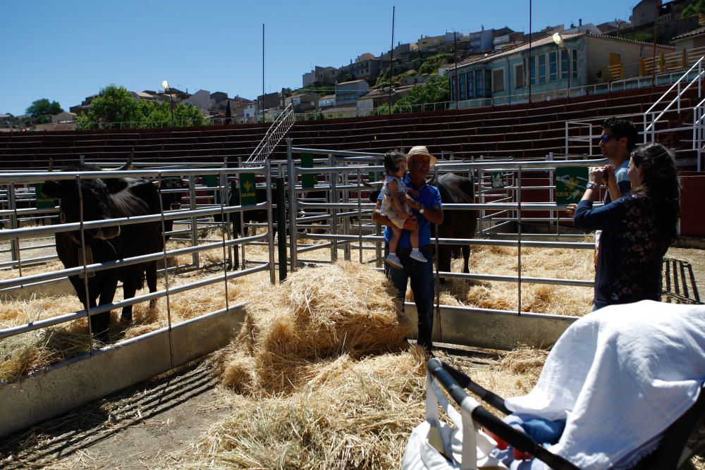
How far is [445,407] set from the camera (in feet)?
6.20

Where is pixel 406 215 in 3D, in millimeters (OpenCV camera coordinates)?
(401, -147, 3896)

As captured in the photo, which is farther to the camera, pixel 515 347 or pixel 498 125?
pixel 498 125

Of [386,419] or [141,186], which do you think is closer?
[386,419]

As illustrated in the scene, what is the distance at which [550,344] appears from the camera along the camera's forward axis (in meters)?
4.47

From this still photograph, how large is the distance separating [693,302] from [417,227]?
320 cm

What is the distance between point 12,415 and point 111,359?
74cm

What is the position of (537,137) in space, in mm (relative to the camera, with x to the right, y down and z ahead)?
(7436, -3909, 21078)

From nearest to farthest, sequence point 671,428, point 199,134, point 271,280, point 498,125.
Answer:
point 671,428, point 271,280, point 498,125, point 199,134

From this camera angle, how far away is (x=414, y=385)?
3.44 meters

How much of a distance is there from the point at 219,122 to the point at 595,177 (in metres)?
68.9

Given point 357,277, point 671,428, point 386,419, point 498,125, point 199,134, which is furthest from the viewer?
point 199,134

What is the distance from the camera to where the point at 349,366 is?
3.62 m

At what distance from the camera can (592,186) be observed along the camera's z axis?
295 centimetres

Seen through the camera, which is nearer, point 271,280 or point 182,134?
point 271,280

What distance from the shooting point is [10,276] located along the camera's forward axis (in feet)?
26.5

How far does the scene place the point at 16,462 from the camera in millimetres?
3010

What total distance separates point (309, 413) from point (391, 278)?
154cm

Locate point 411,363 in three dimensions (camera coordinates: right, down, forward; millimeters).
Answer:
(407, 887, 3625)

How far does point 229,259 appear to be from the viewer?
9.58 meters

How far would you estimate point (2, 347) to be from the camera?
354cm

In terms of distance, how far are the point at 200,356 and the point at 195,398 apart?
88 centimetres

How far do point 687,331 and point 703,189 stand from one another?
9.99m
